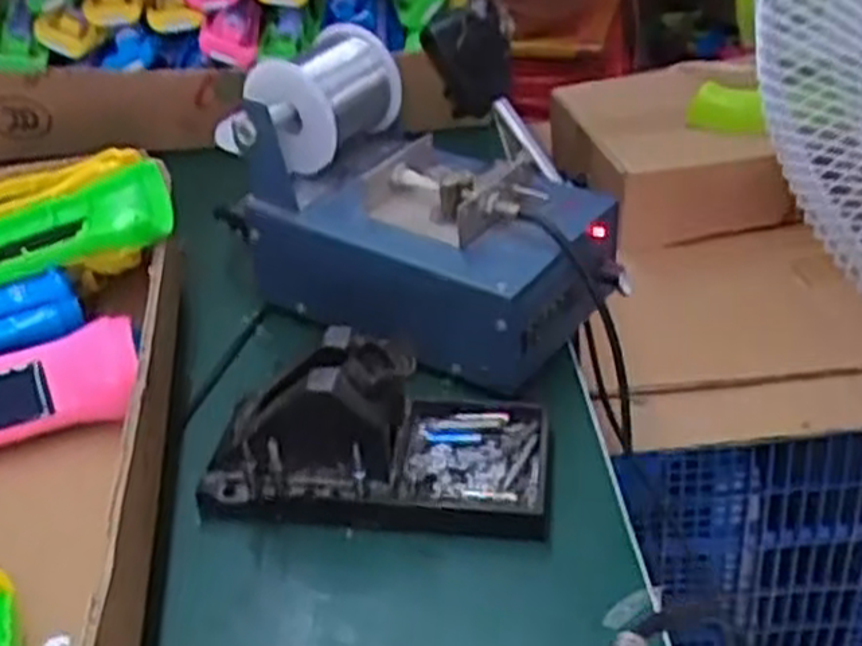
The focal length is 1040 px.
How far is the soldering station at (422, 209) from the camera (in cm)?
57.7
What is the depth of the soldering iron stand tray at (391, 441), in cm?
48.0
